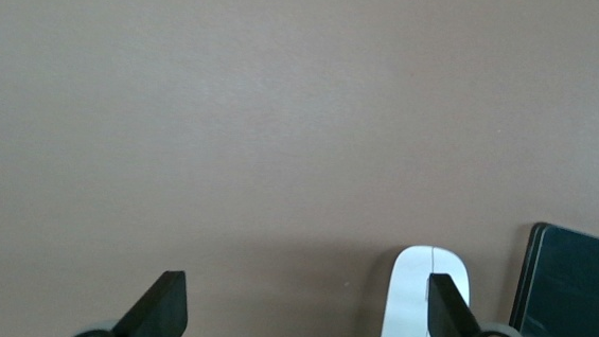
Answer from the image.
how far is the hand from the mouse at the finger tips 14.5 centimetres in a straight line.
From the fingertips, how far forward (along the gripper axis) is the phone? Still 12.8 centimetres.
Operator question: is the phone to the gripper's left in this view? no
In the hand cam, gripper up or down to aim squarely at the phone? Down, as the camera sees it.
